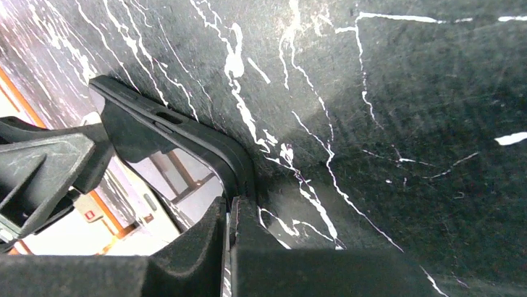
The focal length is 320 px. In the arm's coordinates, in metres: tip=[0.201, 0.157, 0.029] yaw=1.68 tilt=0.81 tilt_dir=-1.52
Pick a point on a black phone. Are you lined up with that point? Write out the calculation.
Black phone: pixel (190, 161)
Going straight down, the gripper lands at: (254, 183)
Offset right in the picture ≈ -0.029 m
Offset up in the picture ≈ 0.006 m
Picture right, in the arm's axes = (cos(yaw), sin(yaw)) = (cos(1.68), sin(1.68)) = (-0.109, 0.994)
Picture up, in the arm's axes = (-sin(yaw), cos(yaw)) = (-0.994, -0.109)
Move = offset right × picture right + offset up × picture up = -0.029 × (-0.109, 0.994) + 0.006 × (-0.994, -0.109) = (-0.003, -0.029) m
New position = tip + move = (0.201, 0.157) + (-0.003, -0.029) = (0.198, 0.128) m
Distance to move = √((-0.003)² + (-0.029)²) = 0.029 m
Lined up (within 0.02 m)? 0.029 ≥ 0.02, so no
